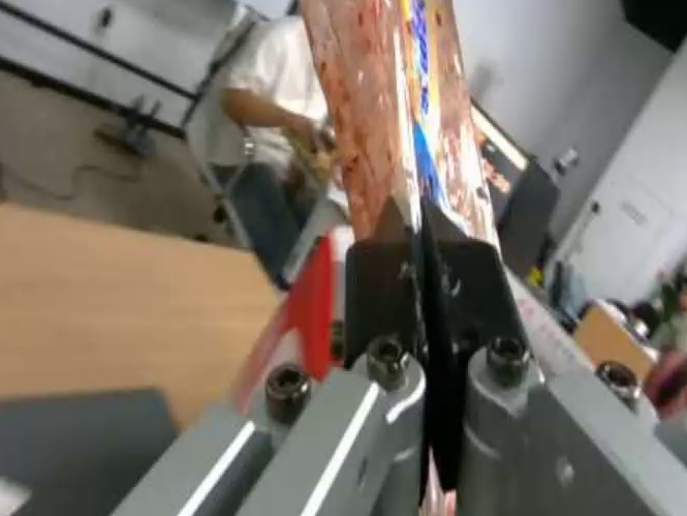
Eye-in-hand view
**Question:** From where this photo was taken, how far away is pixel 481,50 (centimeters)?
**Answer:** 457.0 centimeters

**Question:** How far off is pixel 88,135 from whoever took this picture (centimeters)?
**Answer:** 274.9 centimeters

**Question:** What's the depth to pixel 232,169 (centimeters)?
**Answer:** 203.9 centimeters

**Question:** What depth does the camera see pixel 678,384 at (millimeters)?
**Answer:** 3173 millimeters

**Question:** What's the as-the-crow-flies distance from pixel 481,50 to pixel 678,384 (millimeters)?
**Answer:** 2656 millimeters

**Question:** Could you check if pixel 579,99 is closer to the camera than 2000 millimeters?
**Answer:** no

